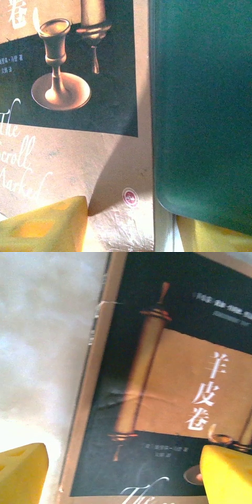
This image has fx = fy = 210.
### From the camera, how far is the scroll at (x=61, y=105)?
8.8 cm

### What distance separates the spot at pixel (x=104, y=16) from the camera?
6.9 cm

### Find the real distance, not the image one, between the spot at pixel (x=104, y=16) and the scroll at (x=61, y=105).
3.9 cm

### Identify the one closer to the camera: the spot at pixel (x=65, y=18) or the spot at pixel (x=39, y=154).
the spot at pixel (x=65, y=18)

